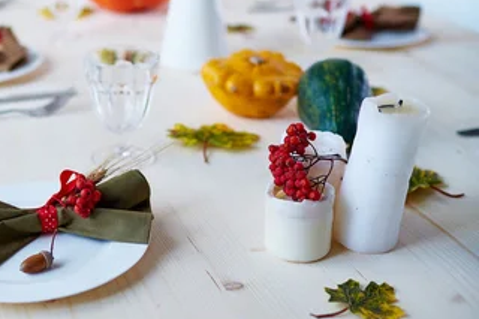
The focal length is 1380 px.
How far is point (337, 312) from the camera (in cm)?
98.9
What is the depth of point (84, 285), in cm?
99.8
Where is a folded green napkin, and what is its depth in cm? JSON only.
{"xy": [23, 225], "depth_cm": 106.3}
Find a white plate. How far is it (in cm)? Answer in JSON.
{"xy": [8, 276], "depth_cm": 101.8}
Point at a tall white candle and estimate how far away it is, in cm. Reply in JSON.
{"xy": [379, 172], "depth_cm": 105.5}
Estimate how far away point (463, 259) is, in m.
1.069
